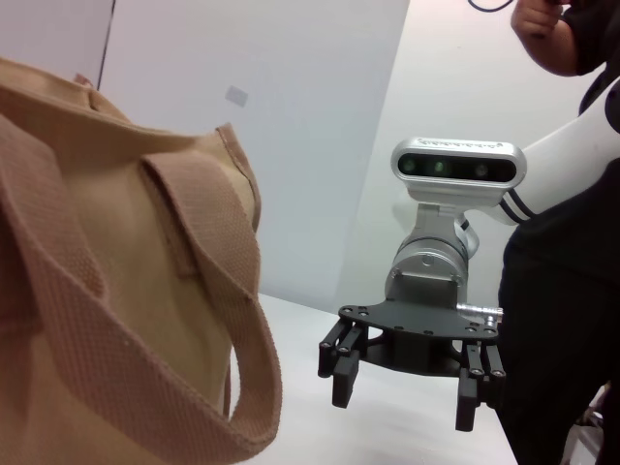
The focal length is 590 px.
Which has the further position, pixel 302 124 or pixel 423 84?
pixel 423 84

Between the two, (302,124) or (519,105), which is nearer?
(302,124)

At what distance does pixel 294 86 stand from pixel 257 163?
0.418 feet

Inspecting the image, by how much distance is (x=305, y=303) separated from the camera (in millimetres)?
952

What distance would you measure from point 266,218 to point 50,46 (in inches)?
14.84

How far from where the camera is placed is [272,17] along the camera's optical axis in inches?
33.83

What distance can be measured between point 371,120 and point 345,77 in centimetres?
7.4

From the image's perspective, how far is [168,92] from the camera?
34.58 inches

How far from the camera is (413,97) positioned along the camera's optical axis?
1.482m

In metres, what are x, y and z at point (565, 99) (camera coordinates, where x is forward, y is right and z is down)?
(1.479, 0.649, -0.338)

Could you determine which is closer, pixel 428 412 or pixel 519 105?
pixel 428 412

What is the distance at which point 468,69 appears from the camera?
1.468 m

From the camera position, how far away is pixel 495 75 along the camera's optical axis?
146.9 cm

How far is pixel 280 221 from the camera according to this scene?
3.026 feet

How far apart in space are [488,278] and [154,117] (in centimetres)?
101.2

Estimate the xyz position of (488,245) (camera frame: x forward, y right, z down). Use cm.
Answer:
(153.4, 47.9, 2.7)

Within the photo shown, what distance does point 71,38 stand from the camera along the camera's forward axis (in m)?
0.776
